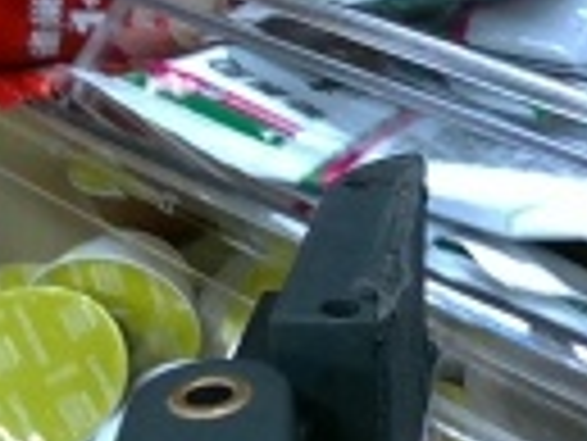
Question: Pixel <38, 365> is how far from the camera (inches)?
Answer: Roughly 11.4 in

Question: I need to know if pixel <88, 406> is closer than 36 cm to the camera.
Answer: Yes

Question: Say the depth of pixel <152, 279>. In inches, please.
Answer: Roughly 11.9 in

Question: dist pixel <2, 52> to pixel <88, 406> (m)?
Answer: Roughly 0.132 m

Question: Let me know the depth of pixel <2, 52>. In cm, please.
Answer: Roughly 17.7 cm

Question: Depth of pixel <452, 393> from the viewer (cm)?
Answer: Roughly 26.1 cm

